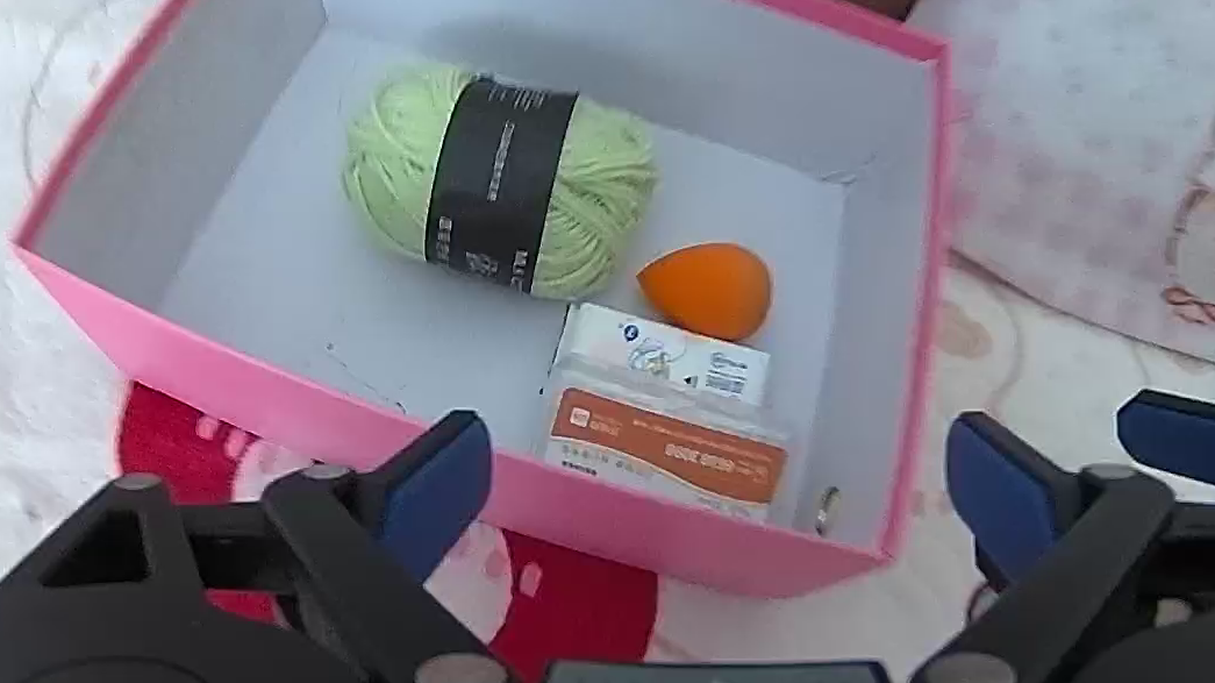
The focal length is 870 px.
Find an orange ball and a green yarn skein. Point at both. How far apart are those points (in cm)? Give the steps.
Orange ball: pixel (710, 289), depth ≈ 34.4 cm
Green yarn skein: pixel (607, 163), depth ≈ 31.4 cm
Offset in the image plane ≈ 6.1 cm
Depth offset = 34.4 - 31.4 = 3.0 cm
Total distance = √(offset in the image plane² + depth offset²) = √(6.1² + 3.0²) = 6.8 cm
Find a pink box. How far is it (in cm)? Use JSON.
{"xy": [193, 232], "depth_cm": 32.3}
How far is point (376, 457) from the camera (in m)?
0.257
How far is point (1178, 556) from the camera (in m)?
0.082
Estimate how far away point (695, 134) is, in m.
0.412
